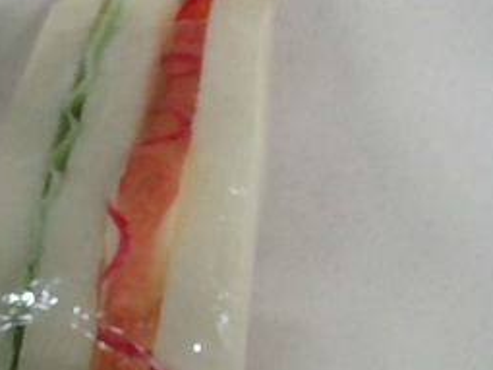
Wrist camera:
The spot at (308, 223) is zero inches above the table.
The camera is seven inches above the table.
